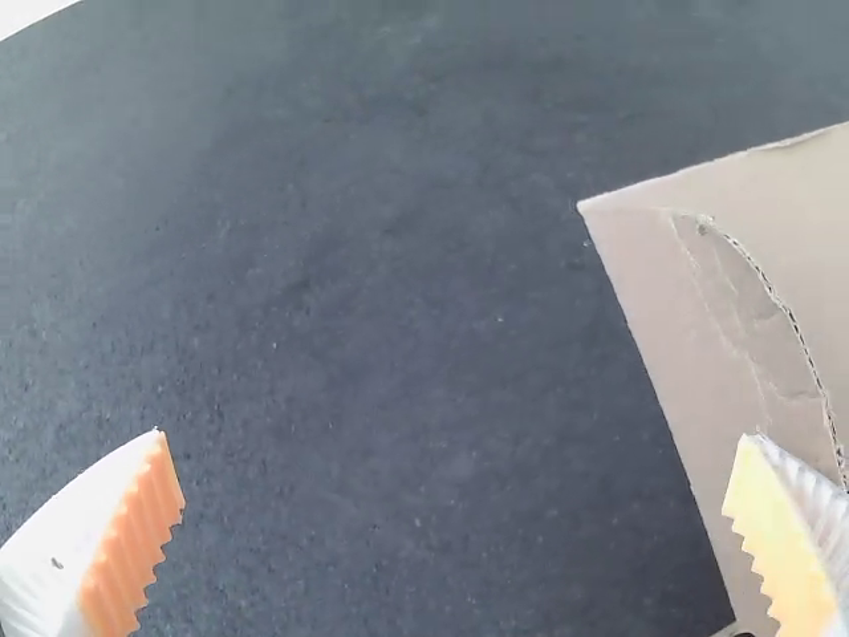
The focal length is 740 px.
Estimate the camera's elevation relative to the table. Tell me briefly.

The camera is 27.6 centimetres above the table.

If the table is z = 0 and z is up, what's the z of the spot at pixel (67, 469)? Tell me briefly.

The spot at pixel (67, 469) is 0.0 centimetres above the table.

